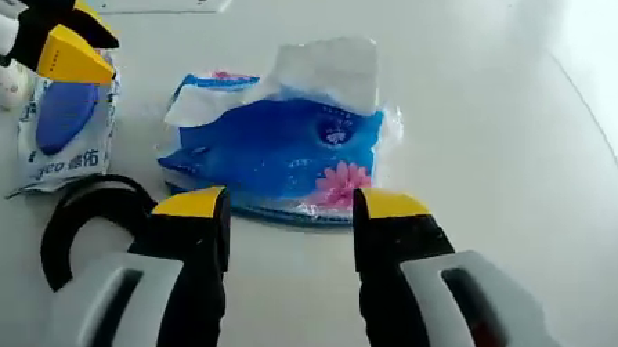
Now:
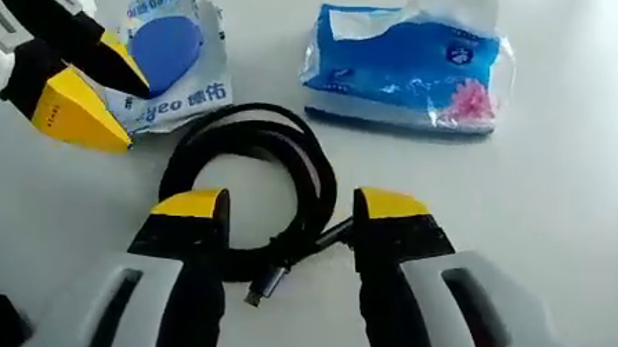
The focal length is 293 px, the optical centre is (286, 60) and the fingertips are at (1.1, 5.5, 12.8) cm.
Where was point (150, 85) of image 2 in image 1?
[47, 142]
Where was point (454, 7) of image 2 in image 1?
[322, 82]
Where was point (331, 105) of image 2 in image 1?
[187, 184]
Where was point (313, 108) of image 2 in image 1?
[171, 184]
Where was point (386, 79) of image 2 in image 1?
[244, 162]
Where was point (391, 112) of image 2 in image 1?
[247, 197]
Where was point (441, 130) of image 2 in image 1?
[307, 219]
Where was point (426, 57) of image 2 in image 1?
[292, 137]
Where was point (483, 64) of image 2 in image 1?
[364, 144]
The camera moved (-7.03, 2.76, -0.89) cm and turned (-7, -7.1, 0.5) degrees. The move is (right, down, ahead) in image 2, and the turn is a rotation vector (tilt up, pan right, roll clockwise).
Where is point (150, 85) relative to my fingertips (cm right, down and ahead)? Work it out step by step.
Same point in image 1: (47, 142)
Lens distortion: too large to triangulate
Estimated depth ≈ 23.1 cm
Right of the camera ≈ -11.7 cm
Down from the camera ≈ 2.1 cm
Offset = (right, down, depth) - fingertips = (-11.7, 2.1, 23.1) - (1.1, 5.5, 12.8) = (-12.8, -3.4, 10.3) cm
Would the fingertips close on that exact spot? no
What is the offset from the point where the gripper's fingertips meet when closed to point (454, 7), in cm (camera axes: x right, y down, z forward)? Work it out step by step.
Same point in image 1: (322, 82)
Lens distortion: too large to triangulate
Estimated depth ≈ 16.7 cm
Right of the camera ≈ 11.0 cm
Down from the camera ≈ -3.5 cm
Offset = (right, down, depth) - fingertips = (11.0, -3.5, 16.7) - (1.1, 5.5, 12.8) = (9.9, -9.0, 3.9) cm
Would the fingertips close on that exact spot? no
